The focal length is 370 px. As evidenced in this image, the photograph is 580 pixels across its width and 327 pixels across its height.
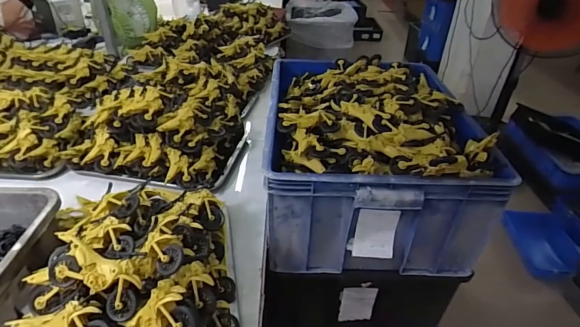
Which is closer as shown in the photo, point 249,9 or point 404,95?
point 404,95

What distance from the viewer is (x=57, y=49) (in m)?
1.062

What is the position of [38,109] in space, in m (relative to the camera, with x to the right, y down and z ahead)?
(-0.572, -0.122, 0.844)

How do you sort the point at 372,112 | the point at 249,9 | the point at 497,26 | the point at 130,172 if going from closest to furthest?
the point at 372,112, the point at 130,172, the point at 249,9, the point at 497,26

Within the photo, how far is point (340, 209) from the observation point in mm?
635

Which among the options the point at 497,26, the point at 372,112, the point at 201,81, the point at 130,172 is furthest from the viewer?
the point at 497,26

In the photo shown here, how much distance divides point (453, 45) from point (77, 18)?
7.552 feet

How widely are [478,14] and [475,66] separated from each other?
0.320 metres

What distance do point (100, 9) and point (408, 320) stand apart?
1.329 meters

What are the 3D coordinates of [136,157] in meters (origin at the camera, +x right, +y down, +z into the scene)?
(-0.316, -0.013, 0.764)

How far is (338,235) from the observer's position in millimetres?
667

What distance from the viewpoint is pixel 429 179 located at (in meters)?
0.590

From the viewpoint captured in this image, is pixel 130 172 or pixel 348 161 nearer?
pixel 348 161

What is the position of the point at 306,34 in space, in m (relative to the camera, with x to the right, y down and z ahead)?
(0.102, -0.777, 2.241)

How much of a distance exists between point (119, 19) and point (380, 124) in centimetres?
108.7

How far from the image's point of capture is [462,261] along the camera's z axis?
0.723 m

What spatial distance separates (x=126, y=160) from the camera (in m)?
0.763

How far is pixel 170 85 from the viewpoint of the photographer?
99.2 centimetres

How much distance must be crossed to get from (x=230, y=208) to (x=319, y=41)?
5.849ft

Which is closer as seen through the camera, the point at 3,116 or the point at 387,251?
the point at 387,251

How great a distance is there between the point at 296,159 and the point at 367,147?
0.419 feet

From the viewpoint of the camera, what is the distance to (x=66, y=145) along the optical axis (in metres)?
0.830

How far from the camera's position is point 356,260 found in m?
0.691
